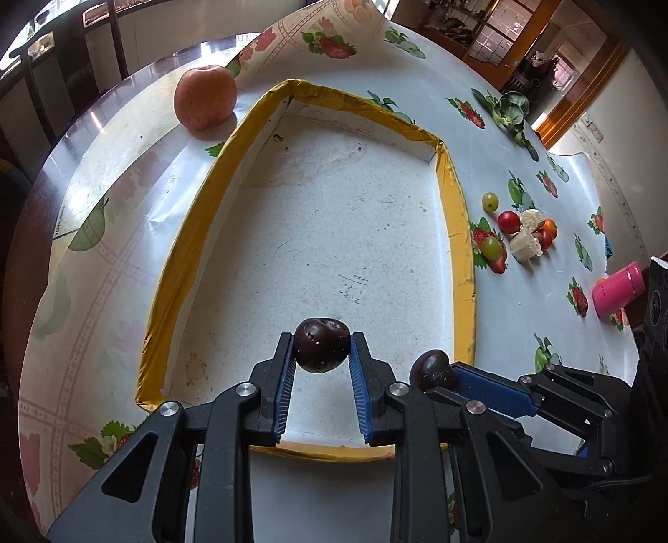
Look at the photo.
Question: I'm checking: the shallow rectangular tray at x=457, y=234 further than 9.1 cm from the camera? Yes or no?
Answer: yes

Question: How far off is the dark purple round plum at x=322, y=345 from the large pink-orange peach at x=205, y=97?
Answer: 23.8 cm

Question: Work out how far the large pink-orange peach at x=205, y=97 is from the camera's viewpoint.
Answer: 18.3 cm

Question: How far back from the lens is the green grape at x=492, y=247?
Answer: 22.4 cm

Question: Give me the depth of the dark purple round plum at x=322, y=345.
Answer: 10.7 cm

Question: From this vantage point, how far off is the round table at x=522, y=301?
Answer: 22.9 cm

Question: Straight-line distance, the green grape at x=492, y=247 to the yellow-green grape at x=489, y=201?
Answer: 7.7 cm

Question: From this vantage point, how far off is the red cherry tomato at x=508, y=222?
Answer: 25.2 cm

